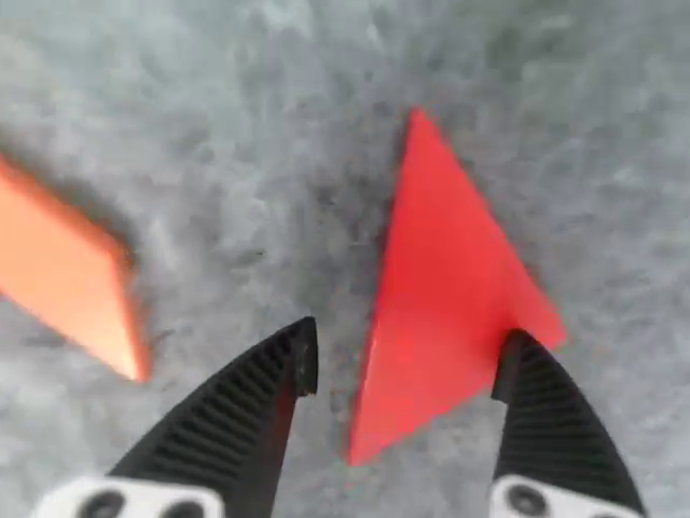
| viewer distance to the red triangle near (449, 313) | 12.1 centimetres |
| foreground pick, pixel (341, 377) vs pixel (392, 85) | pixel (392, 85) |
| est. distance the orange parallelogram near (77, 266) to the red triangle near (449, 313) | 9.0 centimetres |
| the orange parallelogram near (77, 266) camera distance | 11.5 centimetres |
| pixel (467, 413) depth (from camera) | 13.7 centimetres |
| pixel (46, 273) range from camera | 11.6 centimetres |
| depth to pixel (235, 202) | 11.7 centimetres |
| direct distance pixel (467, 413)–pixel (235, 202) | 8.5 centimetres |
